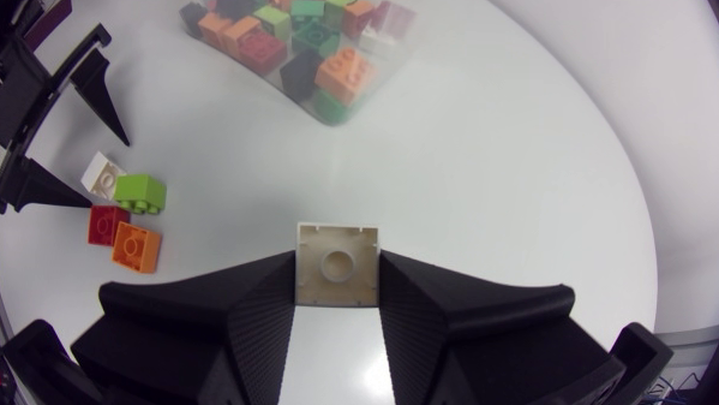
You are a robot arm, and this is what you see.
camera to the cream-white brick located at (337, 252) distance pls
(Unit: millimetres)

95

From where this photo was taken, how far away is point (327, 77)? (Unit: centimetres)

15.5

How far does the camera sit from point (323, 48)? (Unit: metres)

0.131

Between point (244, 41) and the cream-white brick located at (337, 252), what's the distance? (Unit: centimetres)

18.0

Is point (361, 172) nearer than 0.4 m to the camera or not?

Yes

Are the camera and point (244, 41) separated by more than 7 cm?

Yes

